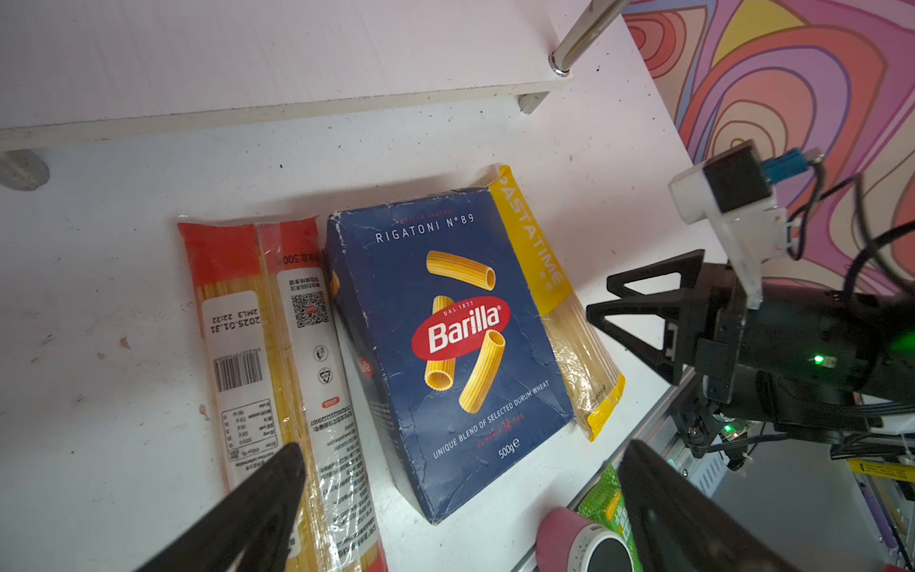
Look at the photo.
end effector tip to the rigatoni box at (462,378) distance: 5.3 in
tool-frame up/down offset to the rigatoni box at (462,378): 2.9 in down
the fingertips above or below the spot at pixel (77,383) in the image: below
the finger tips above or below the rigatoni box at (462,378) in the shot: below
